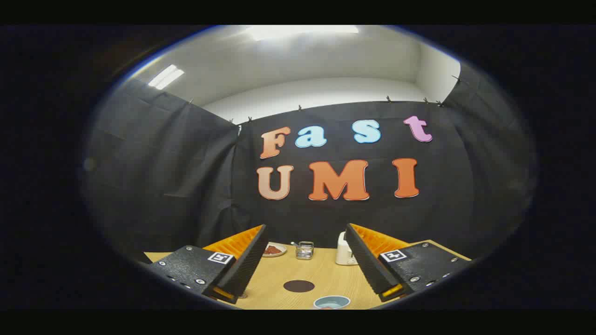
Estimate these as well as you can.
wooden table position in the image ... (274, 279)
